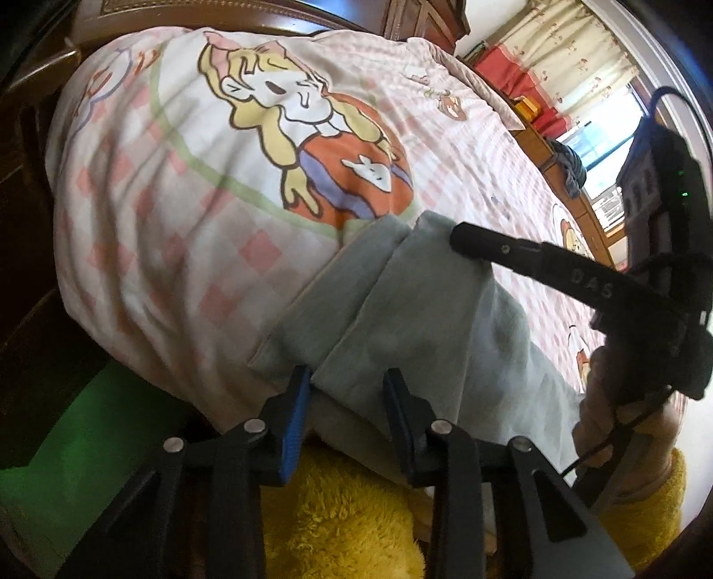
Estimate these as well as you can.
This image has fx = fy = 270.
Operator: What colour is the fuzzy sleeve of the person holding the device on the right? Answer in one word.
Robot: Yellow
Operator: Would you say the spot at pixel (x=364, y=219) sits under 20 centimeters away from the camera?
Robot: Yes.
Operator: Compute the depth of the spot at pixel (x=337, y=482) in camera coordinates. Reply in plain English.
Robot: It's roughly 12.6 centimeters from the lens.
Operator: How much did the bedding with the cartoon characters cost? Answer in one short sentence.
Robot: I can't tell the bedding's price from the photo.
Operator: distance camera the pink checked quilt seen at (x=187, y=214)
Reply in plain English.
Robot: It's roughly 11.4 centimeters from the lens.
Operator: what depth is the spot at pixel (x=238, y=282) at
Reply in plain English.
Robot: 12.1 centimeters.
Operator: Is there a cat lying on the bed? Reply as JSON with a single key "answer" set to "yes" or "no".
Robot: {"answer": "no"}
